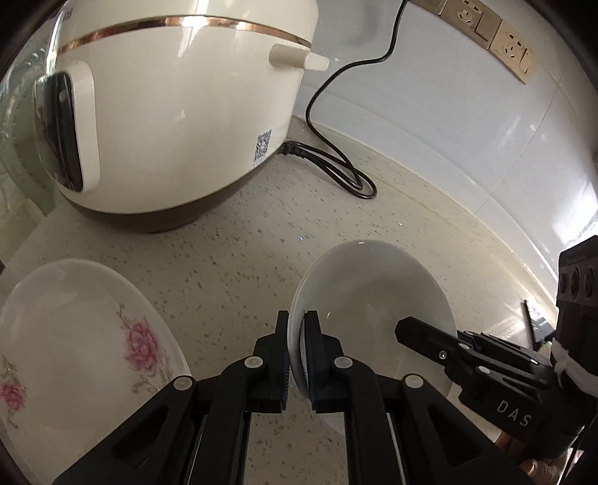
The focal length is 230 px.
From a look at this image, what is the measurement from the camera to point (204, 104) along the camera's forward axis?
9.5cm

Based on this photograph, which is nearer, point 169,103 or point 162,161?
point 169,103

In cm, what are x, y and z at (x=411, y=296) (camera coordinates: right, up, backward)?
(6.9, -2.4, -12.4)

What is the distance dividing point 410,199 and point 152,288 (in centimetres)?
36.9

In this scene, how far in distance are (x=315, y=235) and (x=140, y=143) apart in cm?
16.3

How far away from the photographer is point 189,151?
0.111 metres

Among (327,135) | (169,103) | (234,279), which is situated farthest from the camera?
(327,135)

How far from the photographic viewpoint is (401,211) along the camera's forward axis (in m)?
0.296

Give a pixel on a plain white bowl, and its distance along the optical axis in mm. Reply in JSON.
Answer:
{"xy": [378, 298], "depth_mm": 126}

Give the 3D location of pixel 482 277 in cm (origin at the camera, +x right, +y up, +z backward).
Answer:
(29.9, -3.4, -27.7)

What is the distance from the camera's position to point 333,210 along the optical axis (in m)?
0.245

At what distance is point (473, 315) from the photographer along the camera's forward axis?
217mm

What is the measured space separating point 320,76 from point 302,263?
0.278 metres

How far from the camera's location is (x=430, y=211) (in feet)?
1.099

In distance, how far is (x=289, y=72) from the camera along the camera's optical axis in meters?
0.129

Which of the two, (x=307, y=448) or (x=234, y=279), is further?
(x=234, y=279)

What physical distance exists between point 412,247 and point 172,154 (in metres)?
0.260

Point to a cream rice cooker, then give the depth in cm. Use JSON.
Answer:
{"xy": [179, 108], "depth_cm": 8.8}

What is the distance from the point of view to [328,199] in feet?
0.836
